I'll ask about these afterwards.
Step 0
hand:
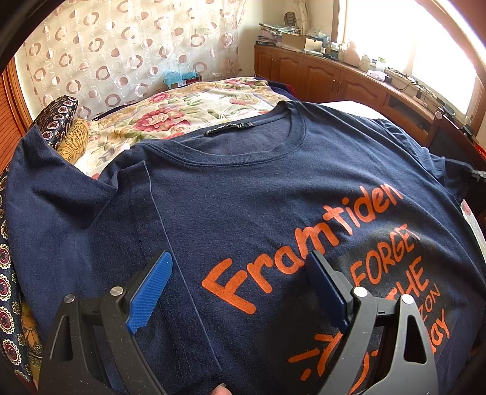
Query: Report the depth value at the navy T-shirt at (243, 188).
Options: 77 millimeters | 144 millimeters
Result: 144 millimeters
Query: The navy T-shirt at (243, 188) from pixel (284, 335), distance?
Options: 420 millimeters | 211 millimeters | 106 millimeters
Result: 106 millimeters
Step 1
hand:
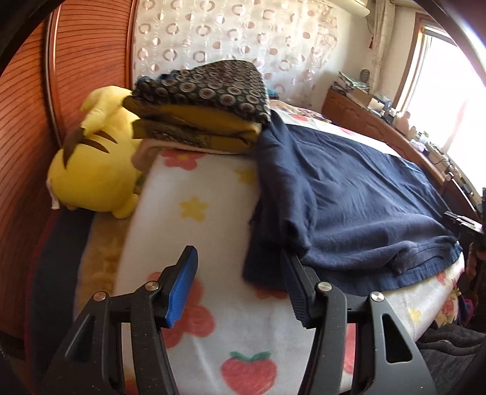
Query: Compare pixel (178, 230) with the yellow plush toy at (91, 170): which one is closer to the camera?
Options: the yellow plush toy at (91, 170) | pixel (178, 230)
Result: pixel (178, 230)
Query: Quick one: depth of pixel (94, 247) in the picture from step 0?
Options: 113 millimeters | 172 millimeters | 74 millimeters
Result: 113 millimeters
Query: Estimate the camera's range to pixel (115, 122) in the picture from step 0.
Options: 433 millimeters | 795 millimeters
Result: 795 millimeters
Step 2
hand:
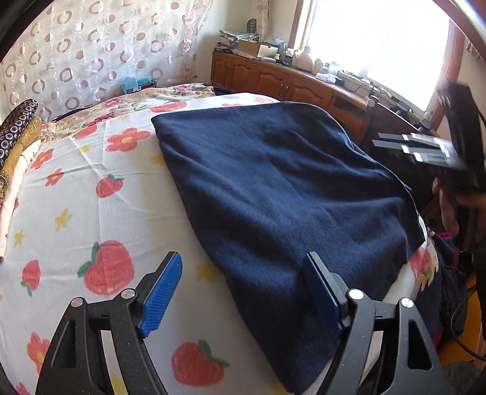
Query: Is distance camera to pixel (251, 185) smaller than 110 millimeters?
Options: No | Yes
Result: No
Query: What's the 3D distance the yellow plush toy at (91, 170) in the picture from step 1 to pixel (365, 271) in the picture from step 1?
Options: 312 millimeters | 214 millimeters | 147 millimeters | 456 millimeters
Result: 456 millimeters
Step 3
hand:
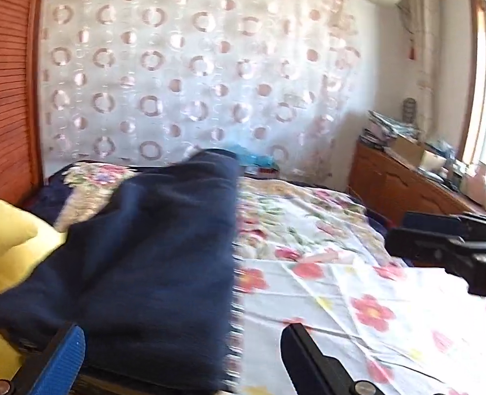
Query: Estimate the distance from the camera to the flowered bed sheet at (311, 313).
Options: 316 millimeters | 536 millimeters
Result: 316 millimeters
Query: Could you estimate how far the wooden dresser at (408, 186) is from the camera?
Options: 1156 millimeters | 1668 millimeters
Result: 1668 millimeters
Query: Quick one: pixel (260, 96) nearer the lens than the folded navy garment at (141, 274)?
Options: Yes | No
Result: No
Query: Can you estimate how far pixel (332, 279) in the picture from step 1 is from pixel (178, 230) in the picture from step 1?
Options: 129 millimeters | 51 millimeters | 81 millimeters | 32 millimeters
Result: 129 millimeters
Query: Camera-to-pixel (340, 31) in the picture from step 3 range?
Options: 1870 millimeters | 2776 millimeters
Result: 1870 millimeters
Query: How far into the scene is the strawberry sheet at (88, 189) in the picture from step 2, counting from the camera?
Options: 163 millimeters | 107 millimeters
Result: 163 millimeters
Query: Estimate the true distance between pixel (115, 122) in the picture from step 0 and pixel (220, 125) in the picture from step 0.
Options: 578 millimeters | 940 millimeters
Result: 940 millimeters
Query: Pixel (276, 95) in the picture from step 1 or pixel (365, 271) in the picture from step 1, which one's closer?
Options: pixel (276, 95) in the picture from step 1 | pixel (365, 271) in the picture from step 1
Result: pixel (365, 271) in the picture from step 1
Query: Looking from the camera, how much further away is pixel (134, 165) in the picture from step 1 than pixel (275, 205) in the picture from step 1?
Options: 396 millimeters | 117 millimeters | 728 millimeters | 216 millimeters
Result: 117 millimeters
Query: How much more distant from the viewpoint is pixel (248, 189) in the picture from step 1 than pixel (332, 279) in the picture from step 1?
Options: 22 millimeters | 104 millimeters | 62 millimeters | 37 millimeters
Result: 62 millimeters
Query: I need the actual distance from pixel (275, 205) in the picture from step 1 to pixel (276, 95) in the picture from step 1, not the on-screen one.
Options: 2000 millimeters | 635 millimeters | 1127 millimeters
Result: 2000 millimeters
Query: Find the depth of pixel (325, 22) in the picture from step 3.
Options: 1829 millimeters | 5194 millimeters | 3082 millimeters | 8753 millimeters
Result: 1829 millimeters
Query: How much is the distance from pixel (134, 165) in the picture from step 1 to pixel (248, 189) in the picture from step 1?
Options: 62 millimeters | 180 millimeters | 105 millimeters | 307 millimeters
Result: 180 millimeters
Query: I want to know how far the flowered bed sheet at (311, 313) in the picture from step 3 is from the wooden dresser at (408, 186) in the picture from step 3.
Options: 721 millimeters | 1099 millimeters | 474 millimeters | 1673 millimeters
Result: 1673 millimeters
